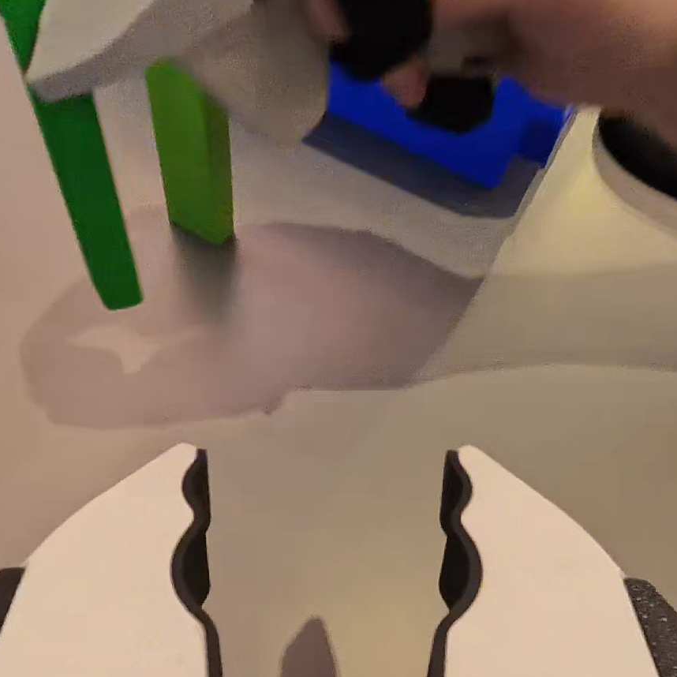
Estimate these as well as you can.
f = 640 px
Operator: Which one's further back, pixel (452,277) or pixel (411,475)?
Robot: pixel (452,277)
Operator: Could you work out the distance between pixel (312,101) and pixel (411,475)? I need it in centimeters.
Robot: 14.4 centimetres
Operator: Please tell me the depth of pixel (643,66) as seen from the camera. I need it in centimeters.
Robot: 19.9 centimetres
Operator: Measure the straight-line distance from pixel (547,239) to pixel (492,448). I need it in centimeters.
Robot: 13.1 centimetres
